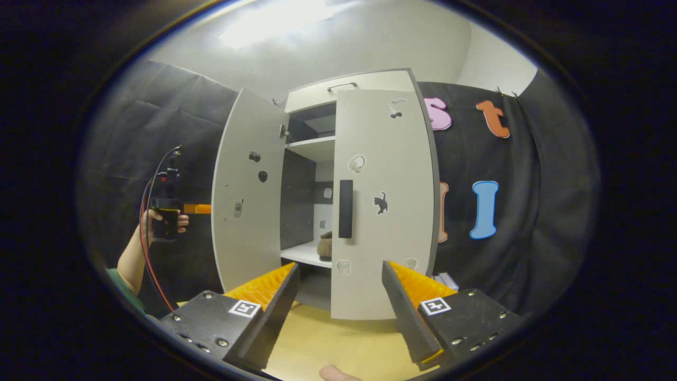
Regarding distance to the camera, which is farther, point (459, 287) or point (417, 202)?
point (459, 287)

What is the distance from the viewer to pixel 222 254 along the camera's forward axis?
327 mm

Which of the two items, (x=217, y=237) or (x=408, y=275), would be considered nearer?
(x=408, y=275)

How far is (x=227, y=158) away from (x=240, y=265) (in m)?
0.33

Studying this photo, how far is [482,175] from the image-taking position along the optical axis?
593 millimetres

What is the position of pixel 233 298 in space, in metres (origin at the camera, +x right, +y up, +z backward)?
(-0.067, -0.074, -0.071)

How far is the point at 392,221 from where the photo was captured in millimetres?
365

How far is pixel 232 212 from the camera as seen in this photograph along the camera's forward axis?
37.5cm

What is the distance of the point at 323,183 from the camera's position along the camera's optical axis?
0.82 m

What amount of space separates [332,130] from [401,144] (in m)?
0.50

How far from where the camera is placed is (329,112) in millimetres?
589

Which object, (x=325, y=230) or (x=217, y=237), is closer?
(x=217, y=237)

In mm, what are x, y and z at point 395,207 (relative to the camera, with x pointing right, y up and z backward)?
(126, -32, -368)

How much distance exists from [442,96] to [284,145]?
0.88m

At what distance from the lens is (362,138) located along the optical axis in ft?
1.24

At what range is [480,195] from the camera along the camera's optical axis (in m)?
0.60

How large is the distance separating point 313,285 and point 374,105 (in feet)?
2.60
